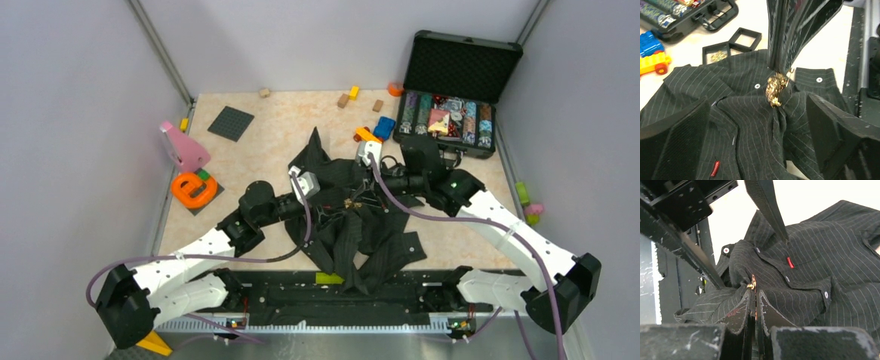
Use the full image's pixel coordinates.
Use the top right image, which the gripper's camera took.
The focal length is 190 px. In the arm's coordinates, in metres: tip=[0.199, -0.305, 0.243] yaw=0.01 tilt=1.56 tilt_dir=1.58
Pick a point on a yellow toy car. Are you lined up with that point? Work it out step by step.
Yellow toy car: at (644, 66)
Going straight down, the gripper lands at: (766, 169)
Error right in the image ~ -0.280 m
Error up in the image ~ 0.213 m
Image right, in the arm's axes = (cos(yaw), sin(yaw)) = (cos(0.01), sin(0.01)) = (1.000, 0.010)
Image up, in the arm's axes = (-sin(yaw), cos(yaw)) = (-0.010, 1.000)
Move = error right * image right + error up * image up = -0.280 * (1.000, 0.010) + 0.213 * (-0.010, 1.000) = (-0.282, 0.210) m
New position = tip + move = (0.199, -0.305) + (-0.282, 0.210) = (-0.083, -0.095) m
Length of the move = sqrt((-0.282)**2 + 0.210**2) = 0.352 m
Lined up (within 0.02 m)? 0.352 >= 0.02, so no
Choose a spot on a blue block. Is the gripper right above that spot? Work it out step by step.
Blue block: at (647, 44)
Going straight down, the gripper lands at: (766, 169)
Error right in the image ~ -0.289 m
Error up in the image ~ 0.276 m
Image right, in the arm's axes = (cos(yaw), sin(yaw)) = (cos(0.01), sin(0.01)) = (1.000, 0.010)
Image up, in the arm's axes = (-sin(yaw), cos(yaw)) = (-0.010, 1.000)
Move = error right * image right + error up * image up = -0.289 * (1.000, 0.010) + 0.276 * (-0.010, 1.000) = (-0.292, 0.273) m
New position = tip + move = (0.199, -0.305) + (-0.292, 0.273) = (-0.093, -0.032) m
Length of the move = sqrt((-0.292)**2 + 0.273**2) = 0.400 m
Lined up (within 0.02 m)? 0.400 >= 0.02, so no
